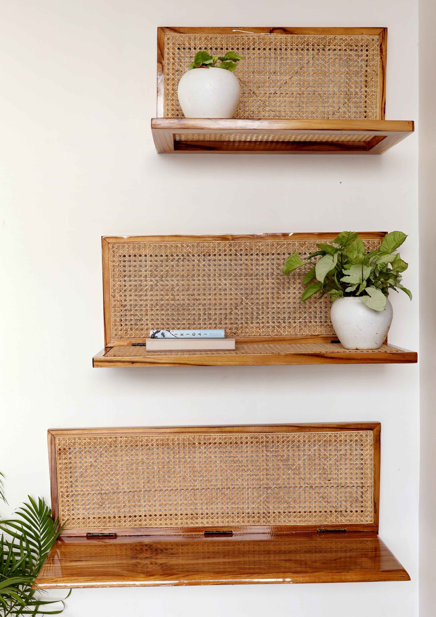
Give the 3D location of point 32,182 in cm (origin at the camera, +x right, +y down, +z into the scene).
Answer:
(-52, -36, 132)

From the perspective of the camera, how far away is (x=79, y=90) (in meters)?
1.31

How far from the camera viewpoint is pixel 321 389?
1.37 m

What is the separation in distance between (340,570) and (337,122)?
3.61 feet

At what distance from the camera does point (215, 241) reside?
4.31ft

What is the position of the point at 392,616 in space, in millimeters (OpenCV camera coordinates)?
(503, 887, 1347)

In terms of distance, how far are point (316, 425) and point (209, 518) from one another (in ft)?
1.33

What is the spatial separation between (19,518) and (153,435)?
456mm

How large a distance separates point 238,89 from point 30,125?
0.60 meters

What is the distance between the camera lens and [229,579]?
1145mm

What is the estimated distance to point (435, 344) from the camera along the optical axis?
1281 mm

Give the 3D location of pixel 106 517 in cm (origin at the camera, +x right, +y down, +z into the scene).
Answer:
(-32, 60, 134)

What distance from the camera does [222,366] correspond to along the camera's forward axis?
127cm

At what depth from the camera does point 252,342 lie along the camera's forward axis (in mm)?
1319

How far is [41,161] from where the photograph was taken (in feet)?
4.33

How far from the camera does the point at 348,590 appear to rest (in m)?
1.33

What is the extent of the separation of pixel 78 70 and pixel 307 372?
107 centimetres

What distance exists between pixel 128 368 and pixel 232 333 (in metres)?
0.32
